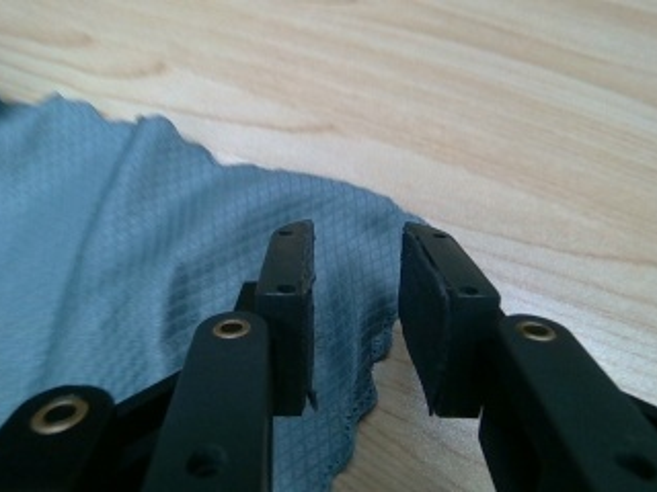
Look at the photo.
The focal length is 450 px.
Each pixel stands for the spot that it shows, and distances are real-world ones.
Query: Compute the norm of the vector from the point at (460, 363) to the point at (132, 99). Tell me briefly.
Result: About 13.4 centimetres apart.
Query: What's the depth of the point at (97, 158) in this frame? Tell me briefly.
Result: 13.5 centimetres from the camera.
Query: What depth would a depth sensor at the camera report for the point at (438, 25)? Tell me briefly.
Result: The point at (438, 25) sits about 16.4 centimetres away.
Query: Which sits further from the lens, the point at (534, 294) or the point at (460, 363)? Tell me briefly.
Result: Farther: the point at (534, 294)
Query: Is it more than 3 centimetres from the camera to the point at (440, 275)? Answer yes or no.
Result: Yes.
